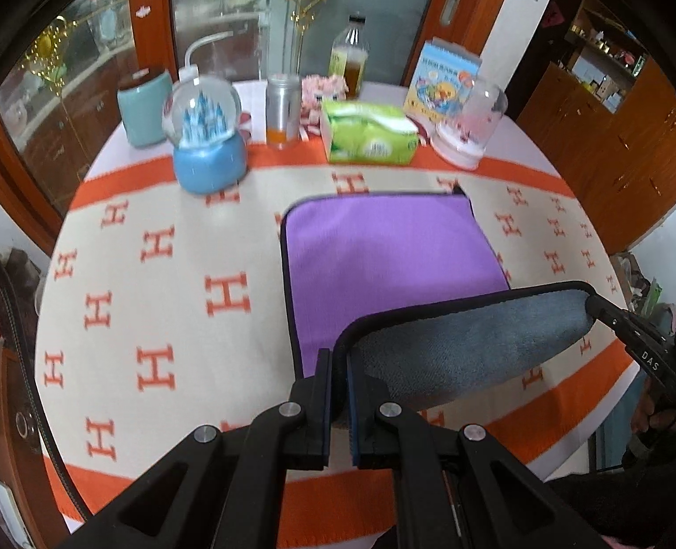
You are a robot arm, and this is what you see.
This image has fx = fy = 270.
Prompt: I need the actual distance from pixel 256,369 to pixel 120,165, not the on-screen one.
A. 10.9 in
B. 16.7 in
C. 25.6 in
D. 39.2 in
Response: B

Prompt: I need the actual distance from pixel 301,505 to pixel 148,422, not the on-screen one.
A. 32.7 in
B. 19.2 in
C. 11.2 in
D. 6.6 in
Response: D

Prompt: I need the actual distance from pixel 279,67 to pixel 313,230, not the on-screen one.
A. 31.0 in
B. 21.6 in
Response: B

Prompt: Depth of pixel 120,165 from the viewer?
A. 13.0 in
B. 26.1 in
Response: A

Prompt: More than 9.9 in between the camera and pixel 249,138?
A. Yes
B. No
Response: A

